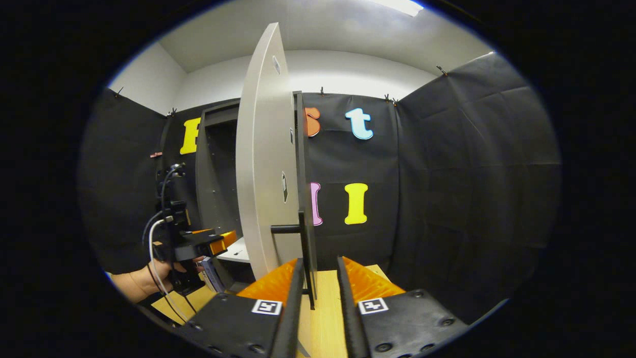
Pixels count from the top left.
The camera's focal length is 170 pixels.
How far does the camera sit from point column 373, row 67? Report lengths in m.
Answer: 1.210 meters.
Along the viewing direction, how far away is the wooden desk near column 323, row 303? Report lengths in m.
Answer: 0.542 meters.
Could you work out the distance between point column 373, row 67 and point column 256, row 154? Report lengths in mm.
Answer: 1763 millimeters.
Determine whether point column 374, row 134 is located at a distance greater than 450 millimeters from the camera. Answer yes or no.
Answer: Yes.
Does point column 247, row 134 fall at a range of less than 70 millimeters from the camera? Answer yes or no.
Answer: No.
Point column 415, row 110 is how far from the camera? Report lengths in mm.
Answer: 866 millimeters.
